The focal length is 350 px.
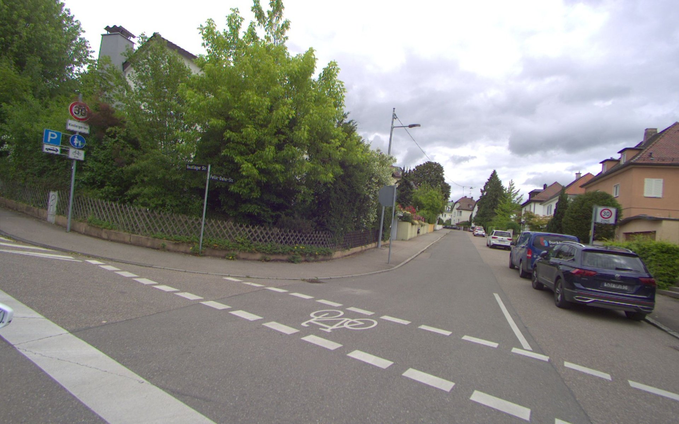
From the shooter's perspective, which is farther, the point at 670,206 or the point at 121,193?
the point at 670,206

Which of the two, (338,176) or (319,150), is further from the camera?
(338,176)

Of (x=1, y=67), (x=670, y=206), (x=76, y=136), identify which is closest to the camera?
(x=76, y=136)

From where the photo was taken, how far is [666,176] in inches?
1076

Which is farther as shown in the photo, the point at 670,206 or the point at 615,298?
the point at 670,206

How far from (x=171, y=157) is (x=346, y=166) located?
639 cm

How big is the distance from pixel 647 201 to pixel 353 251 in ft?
86.7

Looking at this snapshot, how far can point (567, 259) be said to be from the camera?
360 inches

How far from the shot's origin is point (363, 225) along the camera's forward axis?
57.2ft

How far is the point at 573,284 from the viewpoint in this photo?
835cm

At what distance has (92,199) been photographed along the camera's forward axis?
11.2 metres

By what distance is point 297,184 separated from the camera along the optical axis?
13931mm

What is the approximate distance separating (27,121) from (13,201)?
11.3 ft

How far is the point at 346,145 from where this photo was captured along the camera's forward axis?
12184 mm

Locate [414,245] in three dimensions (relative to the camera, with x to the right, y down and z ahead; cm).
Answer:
(557, 178, 2650)

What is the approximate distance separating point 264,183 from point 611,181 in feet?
112

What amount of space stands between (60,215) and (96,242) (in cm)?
337

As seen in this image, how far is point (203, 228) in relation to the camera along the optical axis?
34.6 feet

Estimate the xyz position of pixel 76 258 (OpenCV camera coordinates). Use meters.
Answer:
(-6.08, 0.82, 8.01)

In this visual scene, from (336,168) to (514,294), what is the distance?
666 centimetres

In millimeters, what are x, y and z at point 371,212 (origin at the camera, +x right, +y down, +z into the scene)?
(1464, -401, 17048)

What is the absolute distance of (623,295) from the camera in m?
7.83

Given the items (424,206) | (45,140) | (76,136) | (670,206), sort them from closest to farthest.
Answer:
1. (76,136)
2. (45,140)
3. (670,206)
4. (424,206)
